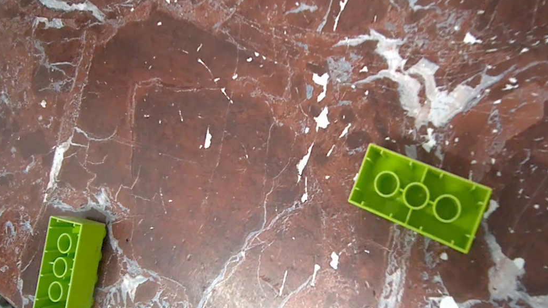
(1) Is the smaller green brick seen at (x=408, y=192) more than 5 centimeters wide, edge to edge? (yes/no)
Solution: no
